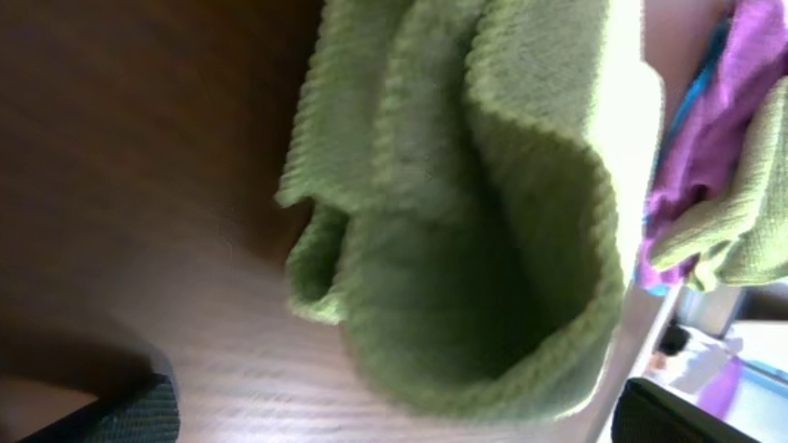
Prompt: how far do the fingers have to go forward to get to the purple cloth at pixel (772,52)
I need it in mm.
Response: 313 mm.

Prompt: Is the green cloth at pixel (476,127) on the gripper's line, within 40 mm? Reply YES or NO.
Response: NO.

Prompt: Is the purple cloth at pixel (772,52) positioned to the left or right of the gripper in this frame?
Response: Right.

